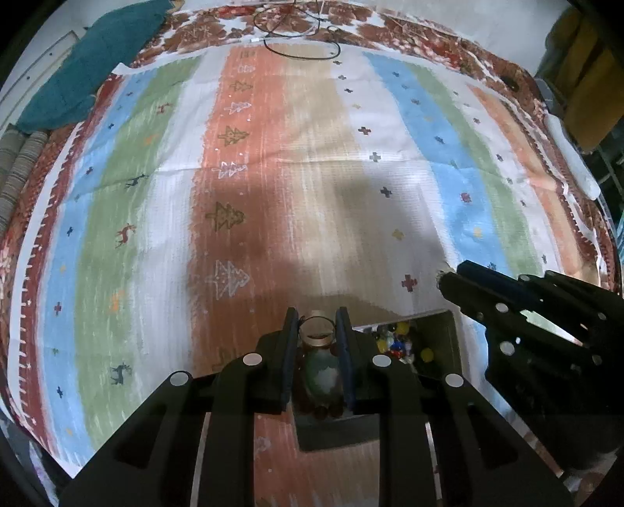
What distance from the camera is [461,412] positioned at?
48 mm

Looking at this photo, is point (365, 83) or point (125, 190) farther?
point (365, 83)

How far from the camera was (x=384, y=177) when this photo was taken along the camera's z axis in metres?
0.289

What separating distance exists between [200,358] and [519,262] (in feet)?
1.474

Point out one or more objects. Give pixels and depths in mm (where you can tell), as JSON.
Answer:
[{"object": "striped mat", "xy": [273, 187], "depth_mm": 264}, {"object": "beads", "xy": [394, 341], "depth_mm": 217}, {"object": "gold ring", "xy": [317, 330]}, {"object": "open jewelry box", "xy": [449, 339], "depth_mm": 176}]

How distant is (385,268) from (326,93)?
310 millimetres

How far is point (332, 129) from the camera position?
308 mm

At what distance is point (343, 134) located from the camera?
30.7 centimetres

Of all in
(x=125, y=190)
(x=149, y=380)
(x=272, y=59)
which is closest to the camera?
(x=149, y=380)

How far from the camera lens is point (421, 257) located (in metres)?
0.259

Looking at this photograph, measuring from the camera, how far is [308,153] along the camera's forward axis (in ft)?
0.946

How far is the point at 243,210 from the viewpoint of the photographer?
247mm

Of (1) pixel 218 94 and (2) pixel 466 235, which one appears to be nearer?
(2) pixel 466 235

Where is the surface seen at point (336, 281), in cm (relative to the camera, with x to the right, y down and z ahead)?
(2.1, 2.4, 23.8)

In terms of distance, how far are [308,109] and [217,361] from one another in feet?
1.162

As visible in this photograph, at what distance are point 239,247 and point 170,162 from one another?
6.45 inches

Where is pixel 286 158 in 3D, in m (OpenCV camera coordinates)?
(-0.037, -0.123, 0.281)

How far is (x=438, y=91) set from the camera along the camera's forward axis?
41.3 cm
